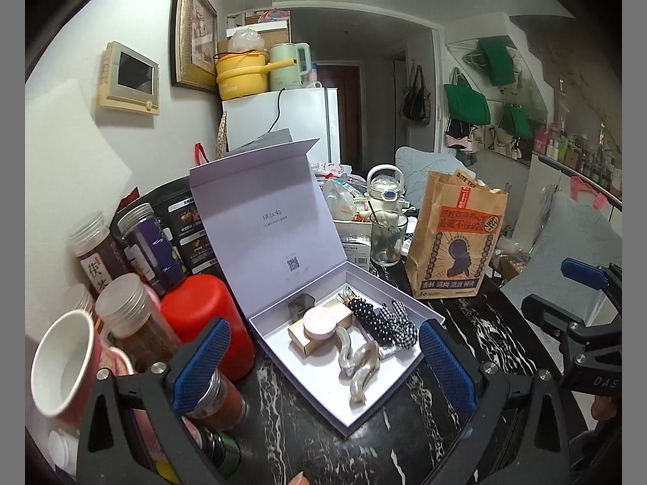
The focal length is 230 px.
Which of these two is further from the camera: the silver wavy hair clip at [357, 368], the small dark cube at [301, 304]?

The small dark cube, by depth.

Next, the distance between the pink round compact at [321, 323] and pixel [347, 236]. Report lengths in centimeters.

Around 22.6 centimeters.

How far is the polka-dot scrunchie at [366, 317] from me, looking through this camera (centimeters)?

Approximately 34.5 centimeters.

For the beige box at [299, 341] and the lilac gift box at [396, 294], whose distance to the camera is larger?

I'd go with the lilac gift box.

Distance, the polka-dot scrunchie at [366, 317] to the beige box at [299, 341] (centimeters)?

The distance is about 11.0 centimeters.

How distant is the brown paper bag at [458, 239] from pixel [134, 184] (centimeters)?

About 64.4 centimeters.

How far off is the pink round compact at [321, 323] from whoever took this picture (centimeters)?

Around 32.1 centimeters.

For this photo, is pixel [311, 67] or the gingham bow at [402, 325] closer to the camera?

The gingham bow at [402, 325] is in front.

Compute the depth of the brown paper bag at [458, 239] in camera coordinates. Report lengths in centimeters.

Around 34.6 centimeters.

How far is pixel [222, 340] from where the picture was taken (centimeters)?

Somewhere near 10.3 centimeters.

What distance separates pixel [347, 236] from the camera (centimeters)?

Pixel [347, 236] sits about 49.1 centimeters away.

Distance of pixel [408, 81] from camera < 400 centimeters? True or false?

true

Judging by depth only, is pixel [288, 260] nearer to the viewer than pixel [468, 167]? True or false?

true

